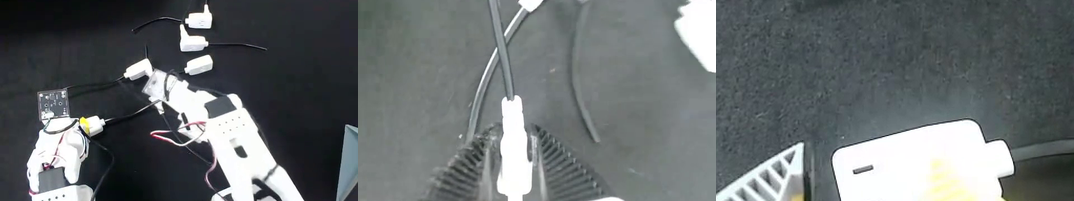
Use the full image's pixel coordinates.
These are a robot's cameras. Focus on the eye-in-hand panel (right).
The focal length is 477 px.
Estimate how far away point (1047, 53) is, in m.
0.174
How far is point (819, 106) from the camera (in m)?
0.175
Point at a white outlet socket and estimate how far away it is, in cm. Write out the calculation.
Pixel: (886, 178)
Endpoints: (840, 198), (1010, 153)
Size in pixels = √((1010 - 840)² + (198 - 153)²) = 176 px
Physical size ≈ 4.9 cm
Depth = focal length · physical size / size in pixels = 477 · 4.9 / 176 = 13.3 cm
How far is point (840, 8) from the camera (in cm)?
18.7
